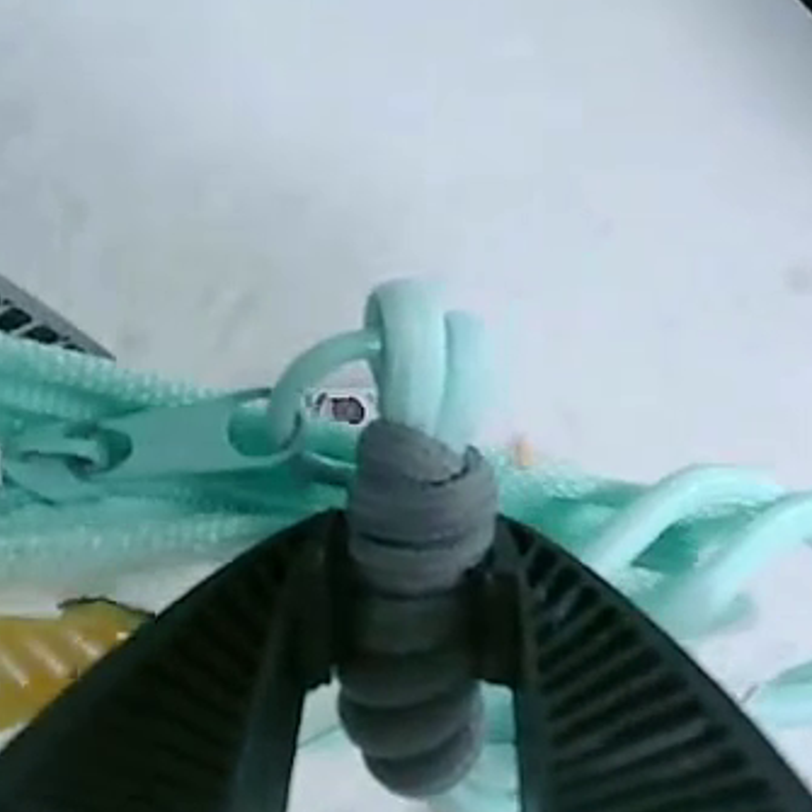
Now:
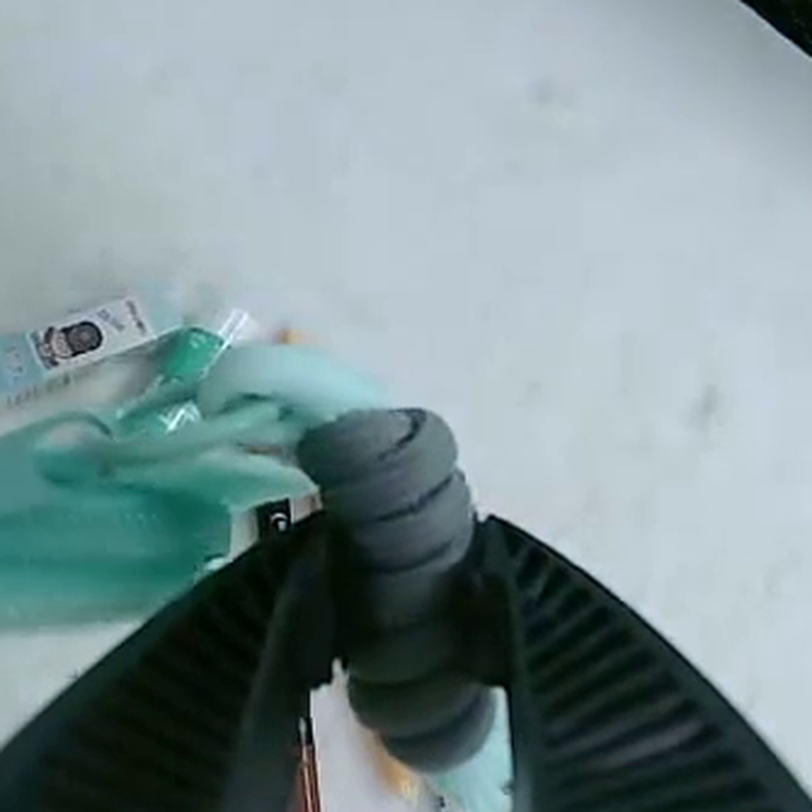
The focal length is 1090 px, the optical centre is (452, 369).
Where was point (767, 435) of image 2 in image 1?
out of view
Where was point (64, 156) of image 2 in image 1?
[385, 231]
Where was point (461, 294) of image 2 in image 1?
[704, 438]
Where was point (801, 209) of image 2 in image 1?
out of view
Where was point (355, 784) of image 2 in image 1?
out of view
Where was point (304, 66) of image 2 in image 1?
[605, 197]
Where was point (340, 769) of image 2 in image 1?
out of view
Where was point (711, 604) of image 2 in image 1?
out of view
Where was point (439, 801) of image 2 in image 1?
out of view
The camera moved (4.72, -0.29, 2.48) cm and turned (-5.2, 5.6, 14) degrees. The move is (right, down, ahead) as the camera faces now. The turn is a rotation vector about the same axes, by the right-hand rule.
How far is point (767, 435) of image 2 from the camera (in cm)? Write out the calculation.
In image 1: out of view, so can't triangulate
Depth ≈ 38.7 cm
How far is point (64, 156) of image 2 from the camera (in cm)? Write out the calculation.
In image 1: (385, 231)
Lens distortion: small
With the camera's turn undone = (385, 231) rotated by (5.2, -5.6, -14) degrees = (232, 162)
Disparity in x = 232 − 64 = 168 px
Pixels from centre = 232 − 452 = -220 px
Depth = (focal length × move right − pixels from centre × move ahead) / disparity = (1090 × 4.72 − (-220) × 2.48) / 168 = (5144.8 − (-545.6)) / 168 = 5690.4 / 168 = 33.9 cm
